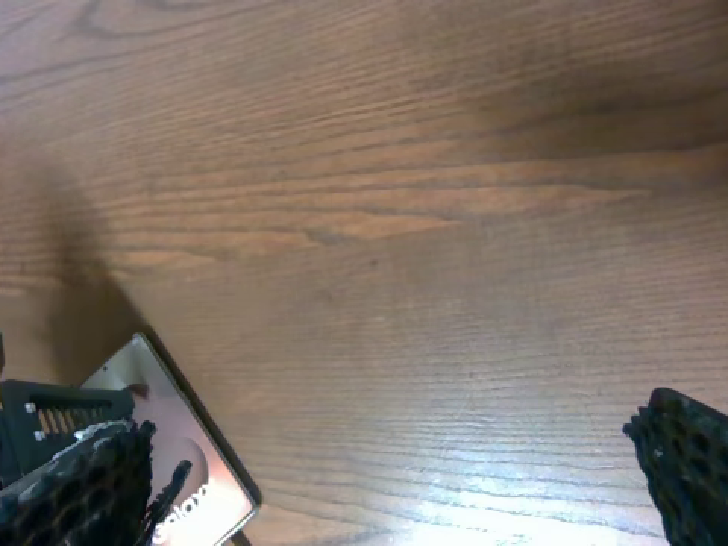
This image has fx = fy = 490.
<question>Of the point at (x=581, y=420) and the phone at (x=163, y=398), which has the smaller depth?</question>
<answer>The point at (x=581, y=420) is the nearer one.</answer>
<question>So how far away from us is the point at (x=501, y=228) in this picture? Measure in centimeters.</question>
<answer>The point at (x=501, y=228) sits about 28.8 centimeters away.</answer>
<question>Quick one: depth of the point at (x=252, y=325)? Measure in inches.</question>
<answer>Estimated at 13.9 inches.</answer>
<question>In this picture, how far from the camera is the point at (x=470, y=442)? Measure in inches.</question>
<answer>Close to 11.1 inches.</answer>
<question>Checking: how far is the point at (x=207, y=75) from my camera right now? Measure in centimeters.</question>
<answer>That's 39.6 centimeters.</answer>
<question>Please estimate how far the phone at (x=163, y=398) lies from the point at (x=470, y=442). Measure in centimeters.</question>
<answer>Just about 22.7 centimeters.</answer>
